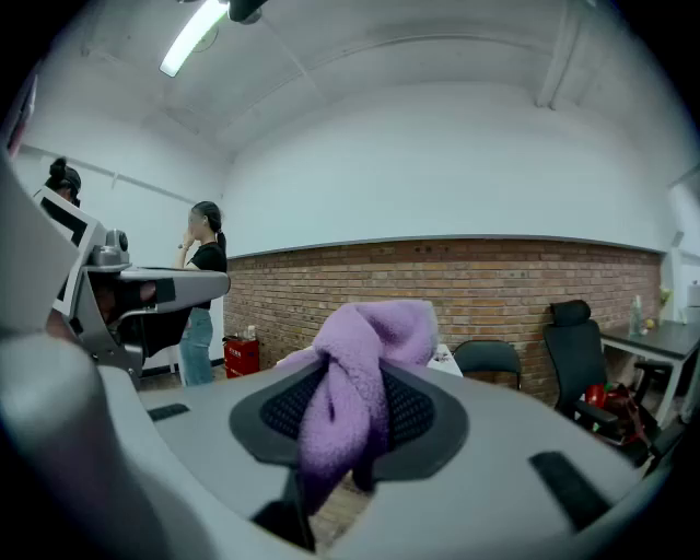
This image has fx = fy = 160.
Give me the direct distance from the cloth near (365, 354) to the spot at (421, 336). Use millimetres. roughly 48 millimetres
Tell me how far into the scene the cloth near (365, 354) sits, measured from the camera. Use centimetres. roughly 9.9 centimetres
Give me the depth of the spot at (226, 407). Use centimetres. roughly 4.3 centimetres
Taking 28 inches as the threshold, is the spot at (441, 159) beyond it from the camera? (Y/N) Y
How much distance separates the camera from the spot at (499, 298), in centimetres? roughly 84.2 centimetres
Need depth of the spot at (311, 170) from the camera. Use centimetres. roughly 130.9 centimetres
